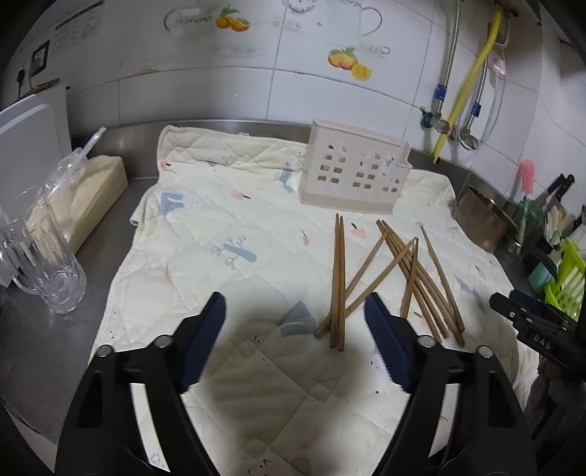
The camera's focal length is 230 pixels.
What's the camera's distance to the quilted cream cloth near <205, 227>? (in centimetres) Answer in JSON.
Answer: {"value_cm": 29.9}
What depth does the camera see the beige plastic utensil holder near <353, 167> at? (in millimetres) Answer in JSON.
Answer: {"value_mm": 348}
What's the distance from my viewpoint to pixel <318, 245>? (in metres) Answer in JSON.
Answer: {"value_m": 0.314}
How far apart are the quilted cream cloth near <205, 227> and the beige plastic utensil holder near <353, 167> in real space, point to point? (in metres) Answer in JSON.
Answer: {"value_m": 0.247}
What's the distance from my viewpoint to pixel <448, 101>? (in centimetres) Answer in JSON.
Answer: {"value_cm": 40.9}
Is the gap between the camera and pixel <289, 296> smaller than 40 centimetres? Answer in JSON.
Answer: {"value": true}
